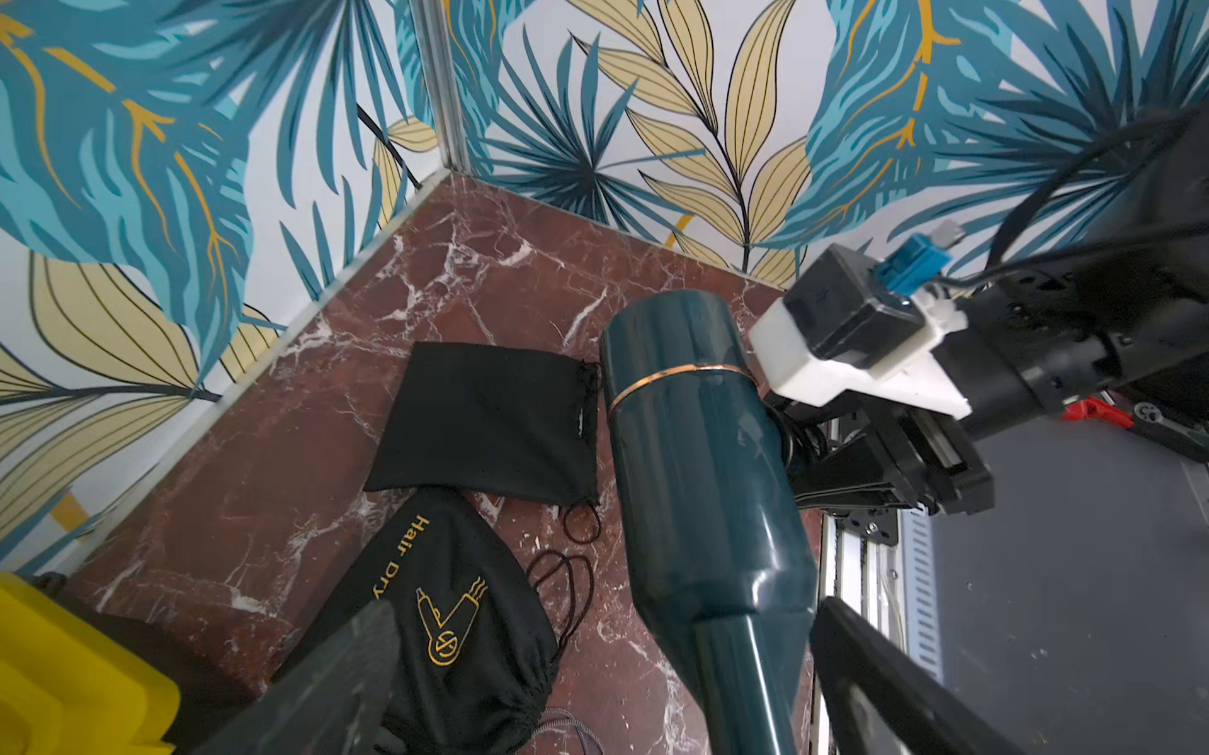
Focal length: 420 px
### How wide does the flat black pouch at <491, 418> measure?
Close to 24.3 centimetres.

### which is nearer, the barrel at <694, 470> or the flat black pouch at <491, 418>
I'd say the barrel.

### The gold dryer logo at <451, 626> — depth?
The depth is 36.8 centimetres.

